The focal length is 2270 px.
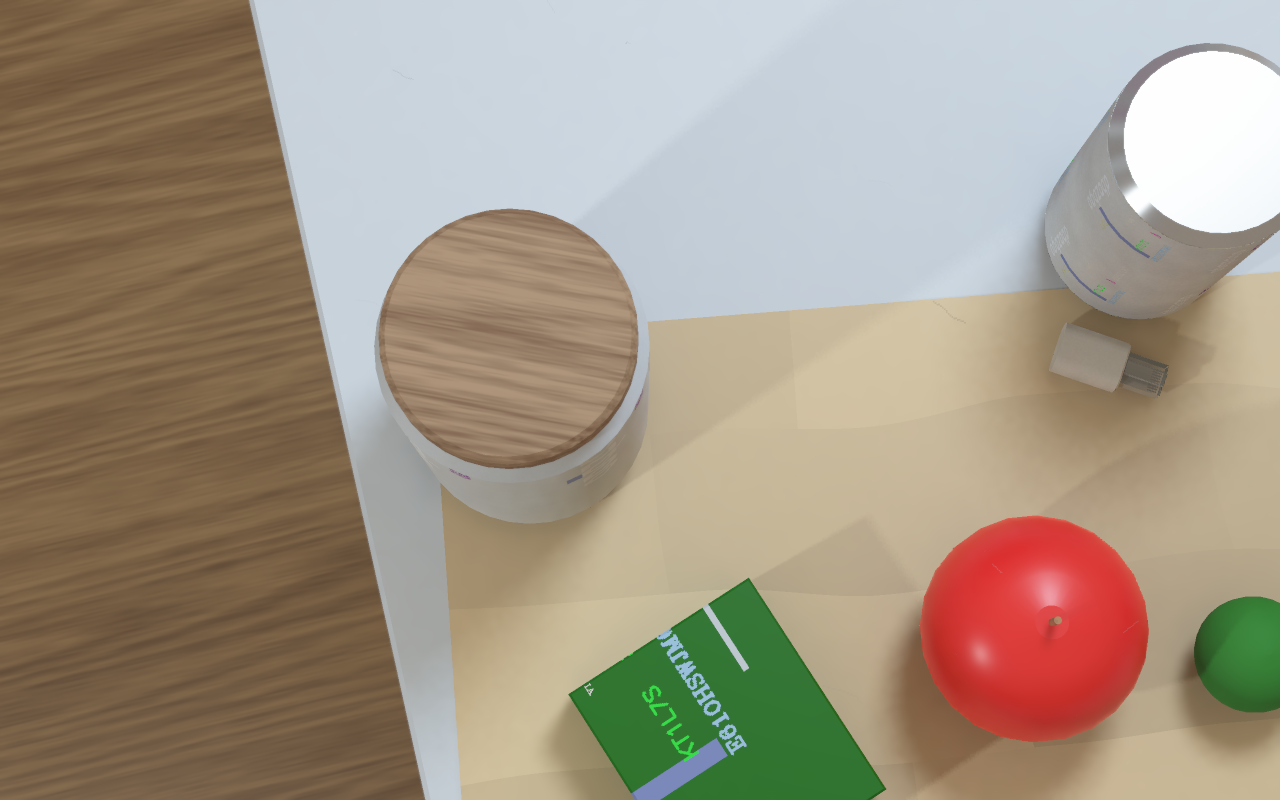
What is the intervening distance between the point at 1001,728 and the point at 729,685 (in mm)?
92

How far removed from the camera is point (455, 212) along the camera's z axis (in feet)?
2.710

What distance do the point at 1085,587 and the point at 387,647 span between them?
2.938ft

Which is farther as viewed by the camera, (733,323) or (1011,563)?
(733,323)

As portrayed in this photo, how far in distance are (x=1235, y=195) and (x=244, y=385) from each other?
39.66 inches

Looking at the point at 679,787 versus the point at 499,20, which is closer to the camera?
the point at 679,787

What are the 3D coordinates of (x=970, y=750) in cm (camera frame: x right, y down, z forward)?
(11.6, 12.3, 79.5)

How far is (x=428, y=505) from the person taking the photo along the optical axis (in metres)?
0.809

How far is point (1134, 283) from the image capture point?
30.12 inches

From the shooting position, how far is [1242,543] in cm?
80.6

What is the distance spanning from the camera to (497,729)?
796 millimetres

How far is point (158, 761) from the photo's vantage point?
1.554m

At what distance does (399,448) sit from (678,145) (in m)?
0.150

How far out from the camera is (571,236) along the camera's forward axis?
2.217 ft

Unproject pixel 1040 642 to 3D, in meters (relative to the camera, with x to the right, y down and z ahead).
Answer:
(0.129, 0.078, 0.732)

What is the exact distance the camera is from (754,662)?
2.527ft

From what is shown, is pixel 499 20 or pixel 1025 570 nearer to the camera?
pixel 1025 570
